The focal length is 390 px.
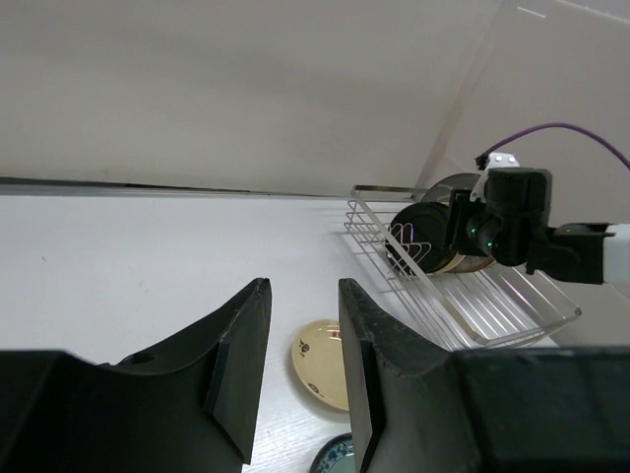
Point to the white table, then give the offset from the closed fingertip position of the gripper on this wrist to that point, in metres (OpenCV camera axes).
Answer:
[118,256], offset (-0.295, 0.006, 0.429)

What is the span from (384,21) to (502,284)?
0.630 m

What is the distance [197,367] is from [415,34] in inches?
35.55

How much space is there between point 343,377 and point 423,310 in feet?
0.822

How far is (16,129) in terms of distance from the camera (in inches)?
23.65

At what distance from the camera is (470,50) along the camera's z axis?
2.951ft

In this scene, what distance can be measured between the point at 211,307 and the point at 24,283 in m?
0.238

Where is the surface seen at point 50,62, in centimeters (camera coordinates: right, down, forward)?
(-39.7, -26.6, 56.6)

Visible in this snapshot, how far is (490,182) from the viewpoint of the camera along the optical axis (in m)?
0.483

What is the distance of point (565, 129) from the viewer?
796 mm

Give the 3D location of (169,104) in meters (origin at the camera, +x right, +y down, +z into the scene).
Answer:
(-0.263, -0.243, 0.680)

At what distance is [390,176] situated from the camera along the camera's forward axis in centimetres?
105.9

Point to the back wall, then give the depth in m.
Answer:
[247,89], 0.725 m

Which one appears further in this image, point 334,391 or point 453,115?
point 453,115

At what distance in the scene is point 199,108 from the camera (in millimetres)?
709

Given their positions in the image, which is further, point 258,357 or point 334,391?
point 334,391

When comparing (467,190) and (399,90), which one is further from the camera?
(399,90)

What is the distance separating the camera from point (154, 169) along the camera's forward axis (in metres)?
0.744

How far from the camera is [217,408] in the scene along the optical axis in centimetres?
7.4
